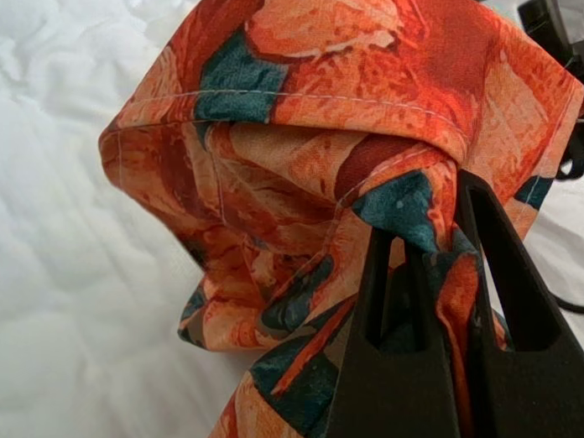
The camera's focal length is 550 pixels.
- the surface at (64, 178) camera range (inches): 19.6
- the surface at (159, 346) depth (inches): 17.2
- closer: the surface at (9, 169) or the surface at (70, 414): surface at (70, 414)
